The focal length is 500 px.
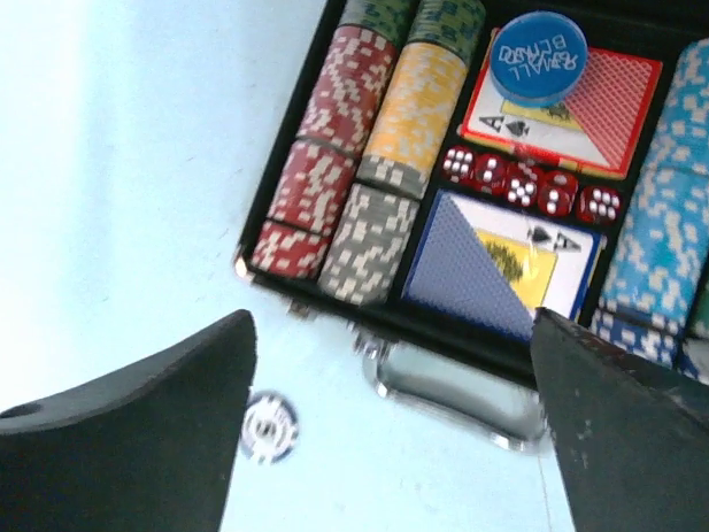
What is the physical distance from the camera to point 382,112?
0.899 ft

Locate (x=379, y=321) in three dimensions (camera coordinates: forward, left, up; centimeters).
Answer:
(26.4, -1.4, -2.9)

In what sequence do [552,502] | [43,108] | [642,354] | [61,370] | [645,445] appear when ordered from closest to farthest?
1. [645,445]
2. [642,354]
3. [552,502]
4. [61,370]
5. [43,108]

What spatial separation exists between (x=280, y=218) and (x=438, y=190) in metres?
0.089

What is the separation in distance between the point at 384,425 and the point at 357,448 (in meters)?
0.021

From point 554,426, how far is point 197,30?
36.6 cm

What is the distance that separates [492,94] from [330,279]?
0.136 meters

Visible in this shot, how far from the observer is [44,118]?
0.403 meters

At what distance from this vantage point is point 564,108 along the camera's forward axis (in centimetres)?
25.6

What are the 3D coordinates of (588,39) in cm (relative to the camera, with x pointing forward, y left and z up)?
(25.8, -12.8, 12.3)

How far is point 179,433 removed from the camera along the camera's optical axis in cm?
10.3

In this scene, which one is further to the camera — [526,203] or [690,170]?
[526,203]

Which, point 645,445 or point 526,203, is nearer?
point 645,445

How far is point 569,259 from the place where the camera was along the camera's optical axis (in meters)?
0.247

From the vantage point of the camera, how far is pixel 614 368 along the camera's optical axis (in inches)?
3.70

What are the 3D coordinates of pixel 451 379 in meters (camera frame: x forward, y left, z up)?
(0.284, -0.056, -0.066)

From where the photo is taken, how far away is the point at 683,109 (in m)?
0.225

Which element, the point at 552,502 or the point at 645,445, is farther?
the point at 552,502

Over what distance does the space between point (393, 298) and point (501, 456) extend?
10.8 cm

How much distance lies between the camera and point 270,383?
318 millimetres

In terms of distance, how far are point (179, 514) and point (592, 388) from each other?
90mm

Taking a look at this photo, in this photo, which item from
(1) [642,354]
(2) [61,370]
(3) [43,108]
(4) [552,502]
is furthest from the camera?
(3) [43,108]

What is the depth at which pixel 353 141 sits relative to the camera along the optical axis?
0.280m
